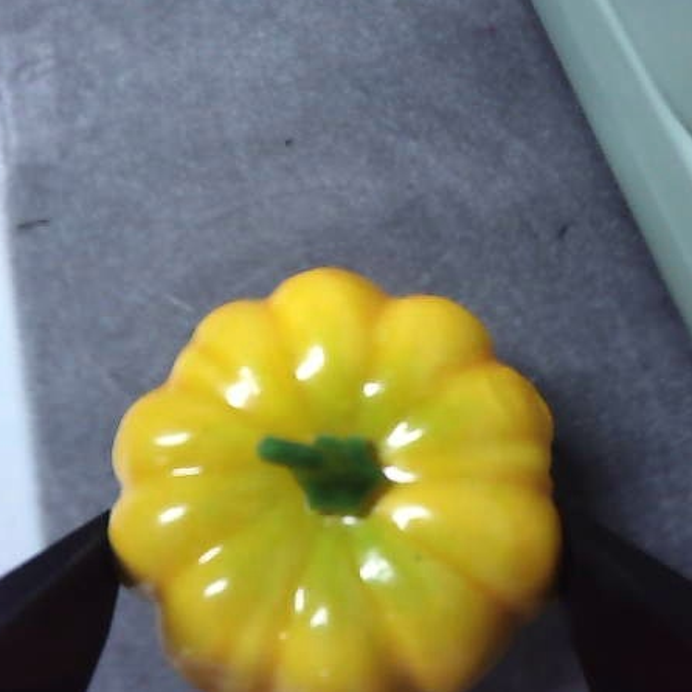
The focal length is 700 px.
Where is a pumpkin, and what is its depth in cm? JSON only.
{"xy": [339, 491], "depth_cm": 10.3}
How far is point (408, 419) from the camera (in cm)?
10.8
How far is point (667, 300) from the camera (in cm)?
16.7
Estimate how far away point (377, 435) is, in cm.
10.8
